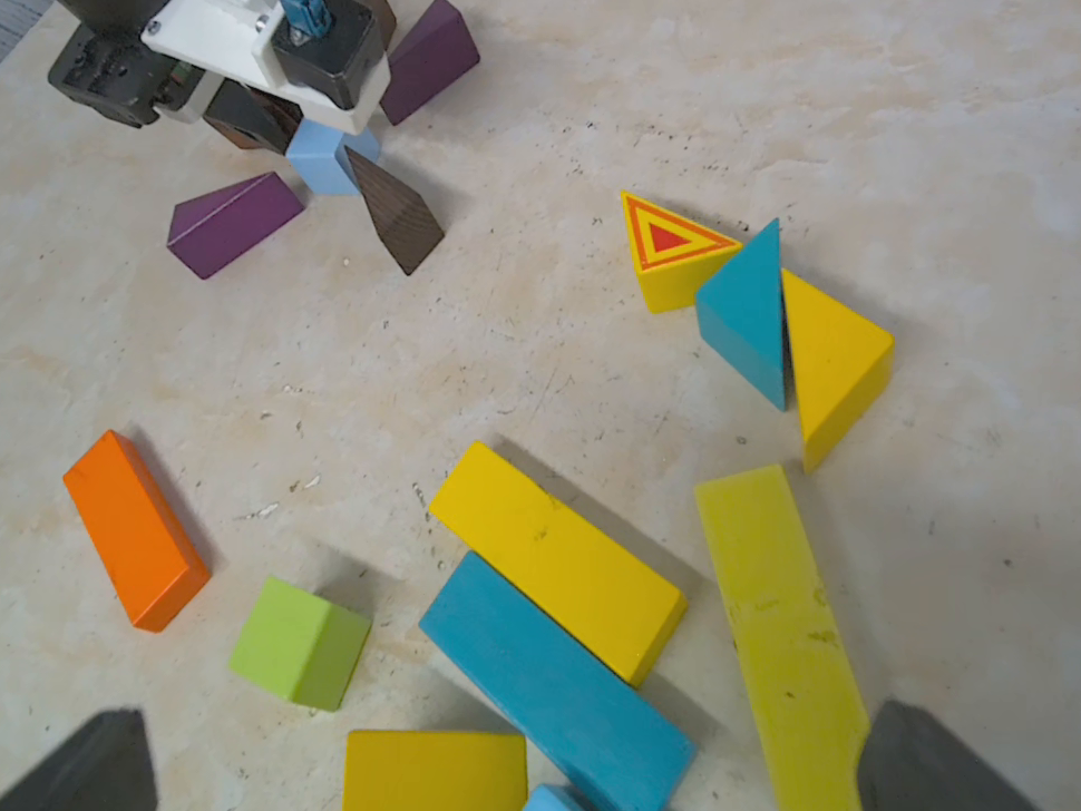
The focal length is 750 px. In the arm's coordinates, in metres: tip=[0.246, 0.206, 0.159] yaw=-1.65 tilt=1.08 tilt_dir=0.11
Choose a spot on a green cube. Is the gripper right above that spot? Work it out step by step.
Green cube: pixel (300, 643)
Going straight down, the gripper lands at: (681, 781)
Error right in the image ≈ -0.115 m
Error up in the image ≈ 0.035 m
Image right, in the arm's axes = (cos(yaw), sin(yaw)) = (cos(-1.65), sin(-1.65)) = (-0.079, -0.997)
Image up, in the arm's axes = (-sin(yaw), cos(yaw)) = (0.997, -0.079)
Move = error right × image right + error up × image up = -0.115 × (-0.079, -0.997) + 0.035 × (0.997, -0.079) = (0.044, 0.112) m
Target = tip + move = (0.246, 0.206) + (0.044, 0.112) = (0.290, 0.318) m
Length of the move = √(0.044² + 0.112²) = 0.120 m
Lined up (within 0.02 m)? 0.120 ≥ 0.02, so no
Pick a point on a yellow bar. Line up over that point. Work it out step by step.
Yellow bar: pixel (612, 602)
Going straight down, the gripper lands at: (681, 781)
Error right in the image ≈ -0.017 m
Error up in the image ≈ 0.044 m
Image right, in the arm's axes = (cos(yaw), sin(yaw)) = (cos(-1.65), sin(-1.65)) = (-0.079, -0.997)
Image up, in the arm's axes = (-sin(yaw), cos(yaw)) = (0.997, -0.079)
Move = error right × image right + error up × image up = -0.017 × (-0.079, -0.997) + 0.044 × (0.997, -0.079) = (0.045, 0.013) m
Target = tip + move = (0.246, 0.206) + (0.045, 0.013) = (0.291, 0.219) m
Length of the move = √(0.045² + 0.013²) = 0.047 m
Lined up already (within 0.02 m)? 0.047 ≥ 0.02, so no
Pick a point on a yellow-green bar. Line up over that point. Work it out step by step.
Yellow-green bar: pixel (798, 676)
Going straight down, the gripper lands at: (681, 781)
Error right in the image ≈ 0.034 m
Error up in the image ≈ 0.023 m
Image right, in the arm's axes = (cos(yaw), sin(yaw)) = (cos(-1.65), sin(-1.65)) = (-0.079, -0.997)
Image up, in the arm's axes = (-sin(yaw), cos(yaw)) = (0.997, -0.079)
Move = error right × image right + error up × image up = 0.034 × (-0.079, -0.997) + 0.023 × (0.997, -0.079) = (0.020, -0.036) m
Target = tip + move = (0.246, 0.206) + (0.020, -0.036) = (0.266, 0.170) m
Length of the move = √(0.020² + (-0.036)²) = 0.041 m
Lined up already (within 0.02 m)? 0.041 ≥ 0.02, so no
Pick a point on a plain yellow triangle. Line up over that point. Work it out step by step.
Plain yellow triangle: pixel (835, 342)
Going straight down, the gripper lands at: (681, 781)
Error right in the image ≈ 0.062 m
Error up in the image ≈ 0.107 m
Image right, in the arm's axes = (cos(yaw), sin(yaw)) = (cos(-1.65), sin(-1.65)) = (-0.079, -0.997)
Image up, in the arm's axes = (-sin(yaw), cos(yaw)) = (0.997, -0.079)
Move = error right × image right + error up × image up = 0.062 × (-0.079, -0.997) + 0.107 × (0.997, -0.079) = (0.102, -0.070) m
Target = tip + move = (0.246, 0.206) + (0.102, -0.070) = (0.348, 0.136) m
Length of the move = √(0.102² + (-0.070)²) = 0.124 m
Lined up already (within 0.02 m)? 0.124 ≥ 0.02, so no
